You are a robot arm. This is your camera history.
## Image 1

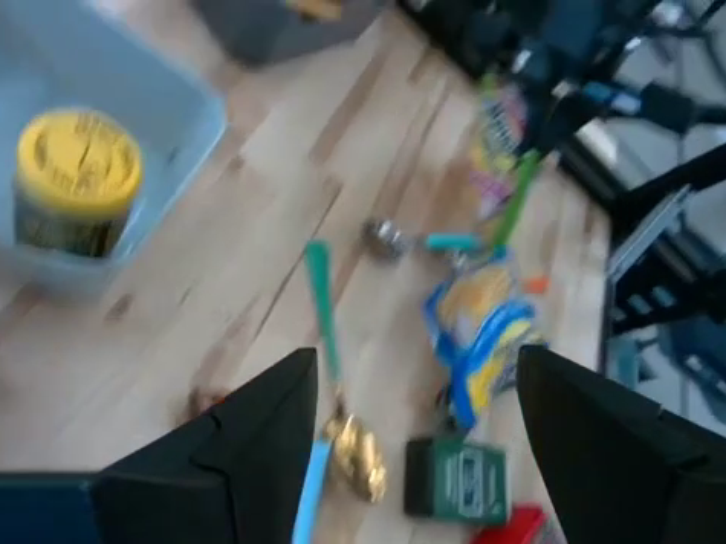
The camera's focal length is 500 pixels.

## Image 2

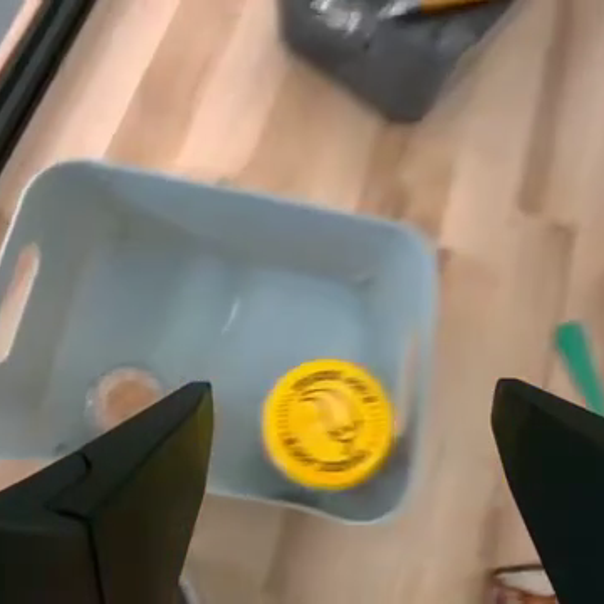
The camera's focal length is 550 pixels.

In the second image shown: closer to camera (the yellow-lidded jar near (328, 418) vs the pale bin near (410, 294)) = the yellow-lidded jar
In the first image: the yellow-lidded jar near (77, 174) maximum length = 68 mm
